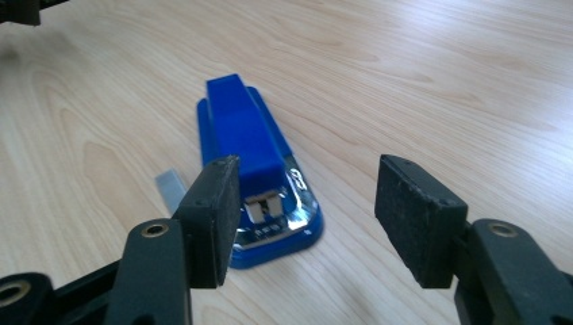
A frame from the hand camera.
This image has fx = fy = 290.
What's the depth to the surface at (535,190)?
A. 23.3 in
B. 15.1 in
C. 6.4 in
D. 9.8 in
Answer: C. 6.4 in
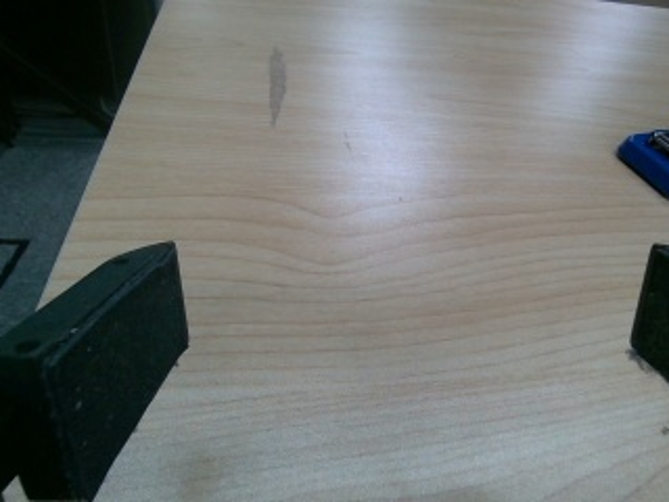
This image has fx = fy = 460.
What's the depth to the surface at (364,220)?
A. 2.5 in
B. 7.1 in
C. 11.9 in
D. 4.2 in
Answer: B. 7.1 in
